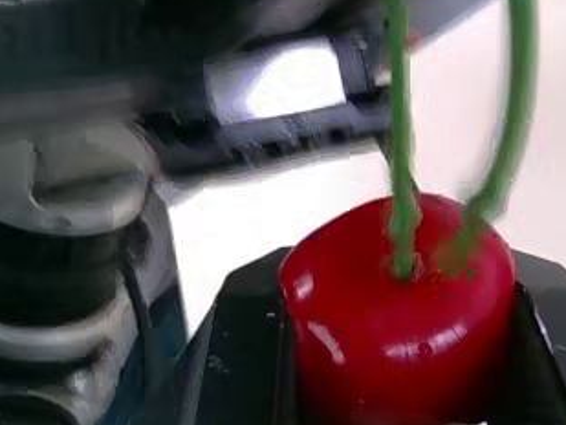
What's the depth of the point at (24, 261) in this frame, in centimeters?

It's 25 centimeters away.

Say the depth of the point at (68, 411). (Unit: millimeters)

286 millimeters from the camera.

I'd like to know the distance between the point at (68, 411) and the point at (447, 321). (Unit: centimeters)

Approximately 25 centimeters.

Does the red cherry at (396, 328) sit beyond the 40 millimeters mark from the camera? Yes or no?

yes

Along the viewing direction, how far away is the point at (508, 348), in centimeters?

The depth is 7 centimeters.

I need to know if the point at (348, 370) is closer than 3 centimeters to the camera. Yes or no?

no

